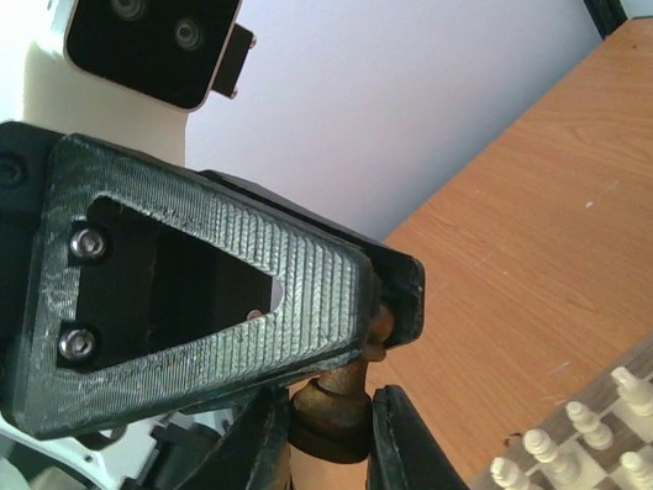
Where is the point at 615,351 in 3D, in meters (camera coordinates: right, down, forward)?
(0.223, 0.082, 0.371)

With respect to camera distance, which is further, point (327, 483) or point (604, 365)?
point (604, 365)

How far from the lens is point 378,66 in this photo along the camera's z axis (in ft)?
2.199

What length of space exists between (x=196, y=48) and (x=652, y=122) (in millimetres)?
537

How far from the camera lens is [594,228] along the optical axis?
46.4 centimetres

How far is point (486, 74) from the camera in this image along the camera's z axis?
715 mm

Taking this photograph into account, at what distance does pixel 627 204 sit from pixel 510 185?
152 mm

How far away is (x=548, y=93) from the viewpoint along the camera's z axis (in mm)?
676

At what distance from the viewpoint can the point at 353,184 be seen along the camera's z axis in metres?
0.723

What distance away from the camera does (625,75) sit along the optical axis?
59.0 cm

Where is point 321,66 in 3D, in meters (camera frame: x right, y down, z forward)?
(-0.007, -0.242, 0.650)

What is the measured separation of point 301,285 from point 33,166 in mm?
71

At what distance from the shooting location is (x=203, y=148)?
25.56 inches

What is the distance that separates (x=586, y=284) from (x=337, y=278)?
16.50 inches

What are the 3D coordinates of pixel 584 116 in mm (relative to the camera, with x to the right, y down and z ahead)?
(317, -158, 587)

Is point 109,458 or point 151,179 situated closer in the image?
point 151,179

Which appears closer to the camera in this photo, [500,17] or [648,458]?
[648,458]

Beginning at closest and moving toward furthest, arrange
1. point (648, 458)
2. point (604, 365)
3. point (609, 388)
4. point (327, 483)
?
point (327, 483), point (648, 458), point (609, 388), point (604, 365)

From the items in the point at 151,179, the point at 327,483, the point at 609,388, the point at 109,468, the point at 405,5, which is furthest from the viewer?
the point at 405,5

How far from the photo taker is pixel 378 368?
0.530 metres

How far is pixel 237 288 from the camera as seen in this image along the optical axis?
0.131 metres

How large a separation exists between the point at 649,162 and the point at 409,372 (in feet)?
1.044

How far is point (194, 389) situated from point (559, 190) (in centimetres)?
53.0
